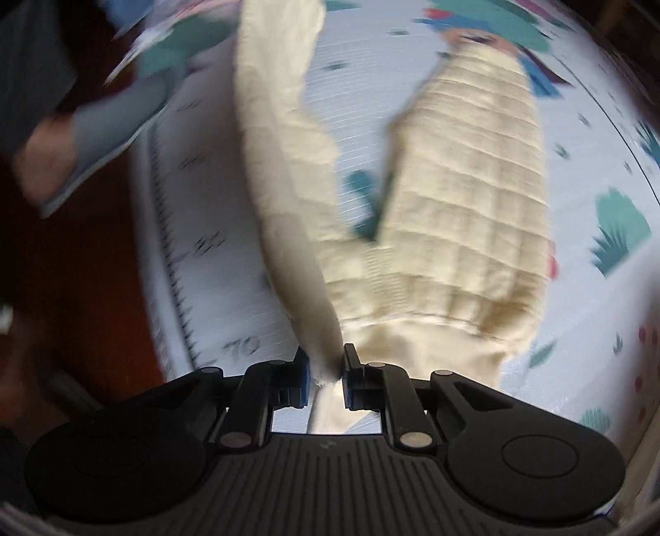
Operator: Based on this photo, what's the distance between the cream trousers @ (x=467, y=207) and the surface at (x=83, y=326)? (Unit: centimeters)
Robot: About 43cm
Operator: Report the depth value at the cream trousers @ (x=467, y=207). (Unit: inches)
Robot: About 11in
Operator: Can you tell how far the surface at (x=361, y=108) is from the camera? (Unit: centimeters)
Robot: About 32cm
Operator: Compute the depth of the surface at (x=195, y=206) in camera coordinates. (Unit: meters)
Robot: About 0.29m
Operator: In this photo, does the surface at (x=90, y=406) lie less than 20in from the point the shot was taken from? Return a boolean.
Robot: True
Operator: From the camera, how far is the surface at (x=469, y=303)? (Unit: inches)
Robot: About 10in
